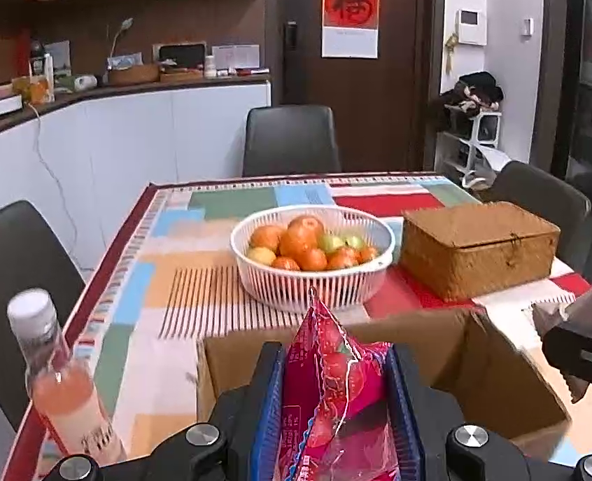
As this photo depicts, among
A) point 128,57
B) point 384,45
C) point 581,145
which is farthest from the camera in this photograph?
point 384,45

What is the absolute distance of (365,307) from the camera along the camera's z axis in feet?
2.036

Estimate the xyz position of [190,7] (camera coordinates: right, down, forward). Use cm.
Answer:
(-56.6, -119.6, 194.6)

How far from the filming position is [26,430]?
388mm

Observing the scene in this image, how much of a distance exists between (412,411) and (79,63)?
2.448 meters

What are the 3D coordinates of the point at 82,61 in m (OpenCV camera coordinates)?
(-1.165, -0.952, 1.974)

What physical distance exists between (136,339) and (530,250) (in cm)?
62.1

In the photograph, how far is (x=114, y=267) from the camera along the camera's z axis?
743 mm

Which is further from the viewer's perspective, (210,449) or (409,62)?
(409,62)

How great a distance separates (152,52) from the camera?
6.602 ft

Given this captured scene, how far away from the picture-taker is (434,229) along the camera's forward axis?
2.114 feet

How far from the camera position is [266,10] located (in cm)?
200.8

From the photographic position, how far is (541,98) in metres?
1.729

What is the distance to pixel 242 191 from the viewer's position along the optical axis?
1.129 m

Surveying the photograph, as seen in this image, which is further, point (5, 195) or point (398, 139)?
point (398, 139)

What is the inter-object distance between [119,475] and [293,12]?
2507 millimetres

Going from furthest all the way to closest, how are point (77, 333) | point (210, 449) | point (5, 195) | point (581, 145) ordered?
point (581, 145)
point (5, 195)
point (77, 333)
point (210, 449)

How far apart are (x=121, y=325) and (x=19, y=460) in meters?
0.255

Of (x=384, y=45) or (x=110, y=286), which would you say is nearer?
(x=110, y=286)

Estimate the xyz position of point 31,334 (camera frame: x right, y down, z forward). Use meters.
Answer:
(-0.203, 0.069, 0.277)

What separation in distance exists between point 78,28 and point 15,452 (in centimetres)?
222.5

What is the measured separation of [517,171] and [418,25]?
1711 mm

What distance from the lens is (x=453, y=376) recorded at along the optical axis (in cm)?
37.2
